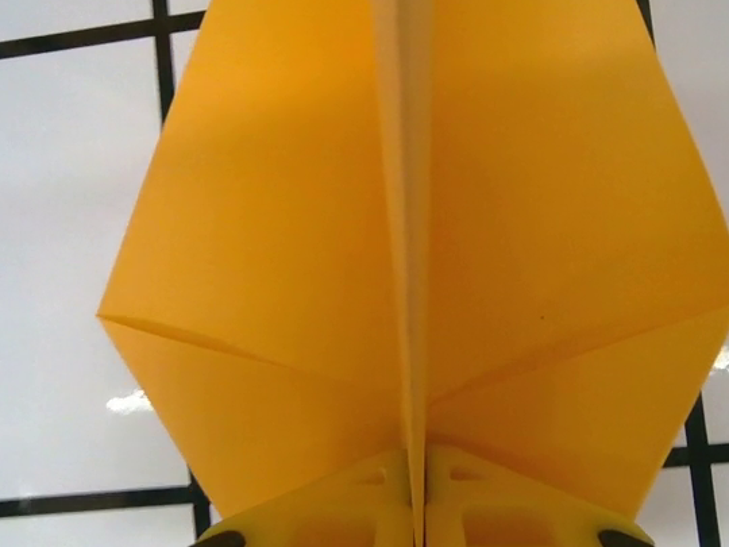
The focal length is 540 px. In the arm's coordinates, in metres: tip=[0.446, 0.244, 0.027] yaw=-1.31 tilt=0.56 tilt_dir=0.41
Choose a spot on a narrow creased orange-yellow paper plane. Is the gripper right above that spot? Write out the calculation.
Narrow creased orange-yellow paper plane: at (471, 131)
Where the gripper would land: (422, 464)
Gap right in the picture ≈ 0.011 m
Gap up in the picture ≈ 0.063 m
Picture right, in the arm's axes = (cos(yaw), sin(yaw)) = (cos(-1.31), sin(-1.31)) = (0.258, -0.966)
Picture up, in the arm's axes = (-sin(yaw), cos(yaw)) = (0.966, 0.258)
Move = gap right × picture right + gap up × picture up = 0.011 × (0.258, -0.966) + 0.063 × (0.966, 0.258) = (0.064, 0.006) m
Target = tip + move = (0.446, 0.244) + (0.064, 0.006) = (0.510, 0.250) m
Distance to move = √(0.064² + 0.006²) = 0.064 m
Lined up (within 0.02 m)? 0.064 ≥ 0.02, so no
